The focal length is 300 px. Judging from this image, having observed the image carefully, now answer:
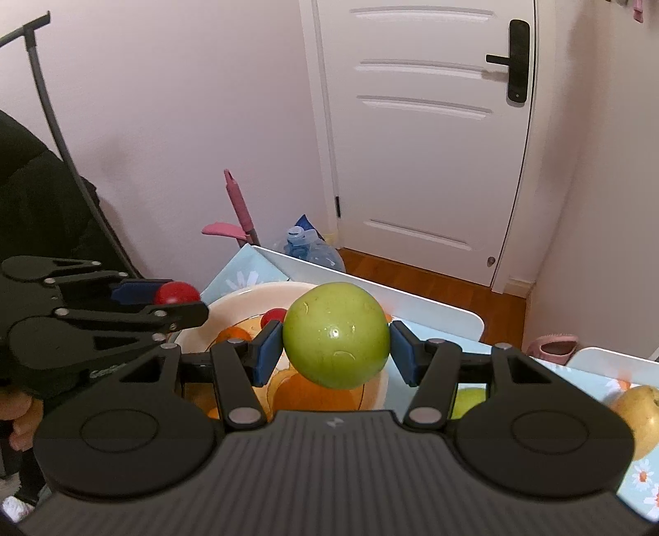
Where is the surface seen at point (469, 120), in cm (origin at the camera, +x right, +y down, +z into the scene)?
(46.1, -45.0, 89.9)

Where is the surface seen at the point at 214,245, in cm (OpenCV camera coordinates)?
(-36.7, -2.5, 90.8)

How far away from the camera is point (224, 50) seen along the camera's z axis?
701mm

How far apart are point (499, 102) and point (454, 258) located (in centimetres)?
70.8

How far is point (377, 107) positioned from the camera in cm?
104.2

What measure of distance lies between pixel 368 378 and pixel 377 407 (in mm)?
104

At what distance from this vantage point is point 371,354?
0.118m

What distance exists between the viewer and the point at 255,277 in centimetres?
34.0

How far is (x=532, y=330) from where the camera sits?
3.154 feet

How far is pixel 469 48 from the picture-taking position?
74.4 centimetres

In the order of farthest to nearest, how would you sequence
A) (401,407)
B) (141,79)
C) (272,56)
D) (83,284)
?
(272,56) → (141,79) → (401,407) → (83,284)

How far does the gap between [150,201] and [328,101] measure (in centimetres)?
78.3

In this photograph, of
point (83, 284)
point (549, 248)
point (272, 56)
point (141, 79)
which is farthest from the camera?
point (549, 248)

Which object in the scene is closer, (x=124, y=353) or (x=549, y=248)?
(x=124, y=353)

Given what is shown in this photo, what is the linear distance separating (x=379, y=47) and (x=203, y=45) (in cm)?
58.8

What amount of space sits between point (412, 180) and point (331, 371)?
1.144 m

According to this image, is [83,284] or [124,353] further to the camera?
[83,284]

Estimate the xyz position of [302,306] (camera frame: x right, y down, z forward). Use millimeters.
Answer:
(-13, 23, 129)

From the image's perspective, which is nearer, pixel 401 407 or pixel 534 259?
pixel 401 407

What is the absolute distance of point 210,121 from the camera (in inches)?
29.87

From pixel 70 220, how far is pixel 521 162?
4.064 ft

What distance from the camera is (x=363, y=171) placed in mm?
1252

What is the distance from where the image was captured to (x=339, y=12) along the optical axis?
0.854 m
